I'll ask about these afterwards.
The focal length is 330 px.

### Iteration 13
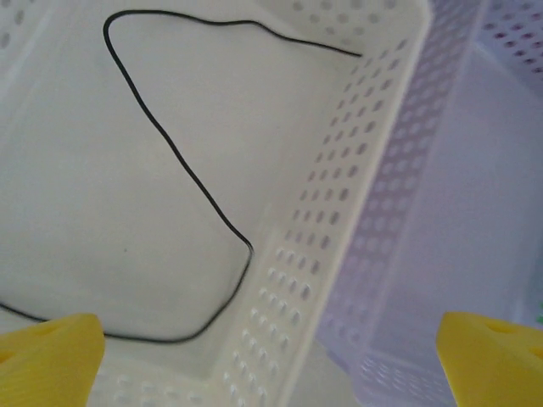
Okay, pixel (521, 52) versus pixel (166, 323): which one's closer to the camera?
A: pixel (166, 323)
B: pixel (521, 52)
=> A
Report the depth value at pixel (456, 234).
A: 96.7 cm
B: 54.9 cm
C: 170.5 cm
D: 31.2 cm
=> D
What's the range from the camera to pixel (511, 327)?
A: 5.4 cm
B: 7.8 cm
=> B
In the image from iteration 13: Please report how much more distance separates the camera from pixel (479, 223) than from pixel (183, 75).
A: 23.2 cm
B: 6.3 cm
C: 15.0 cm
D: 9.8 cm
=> D

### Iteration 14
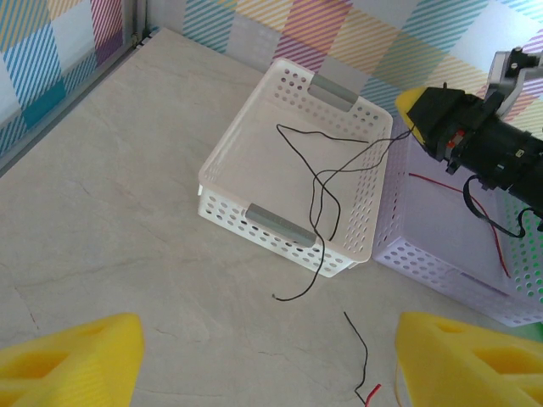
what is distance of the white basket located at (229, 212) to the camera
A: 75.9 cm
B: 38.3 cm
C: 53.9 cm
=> B

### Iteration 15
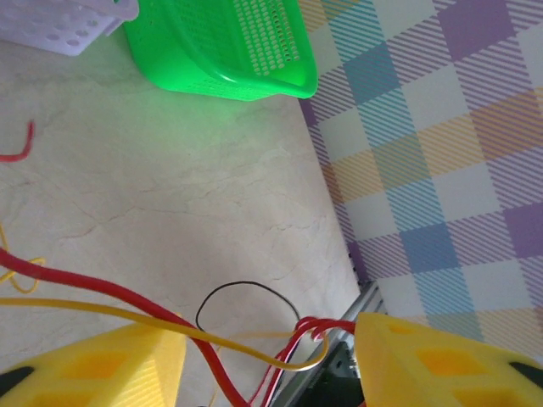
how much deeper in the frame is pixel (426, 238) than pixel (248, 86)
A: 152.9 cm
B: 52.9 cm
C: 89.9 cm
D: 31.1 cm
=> D
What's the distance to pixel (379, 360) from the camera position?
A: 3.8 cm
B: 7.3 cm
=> B
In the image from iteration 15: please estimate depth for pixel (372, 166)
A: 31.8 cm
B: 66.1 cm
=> B

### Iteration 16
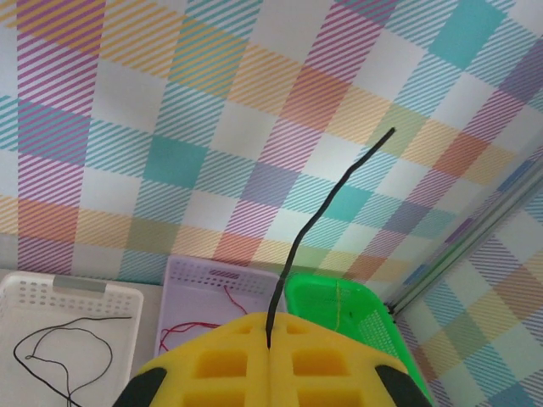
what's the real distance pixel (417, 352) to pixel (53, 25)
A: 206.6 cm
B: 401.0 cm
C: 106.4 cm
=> C
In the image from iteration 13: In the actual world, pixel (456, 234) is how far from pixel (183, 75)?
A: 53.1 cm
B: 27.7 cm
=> B
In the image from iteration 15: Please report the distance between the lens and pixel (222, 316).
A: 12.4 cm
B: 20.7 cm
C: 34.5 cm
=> C
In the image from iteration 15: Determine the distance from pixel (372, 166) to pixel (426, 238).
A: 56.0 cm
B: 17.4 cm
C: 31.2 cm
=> B
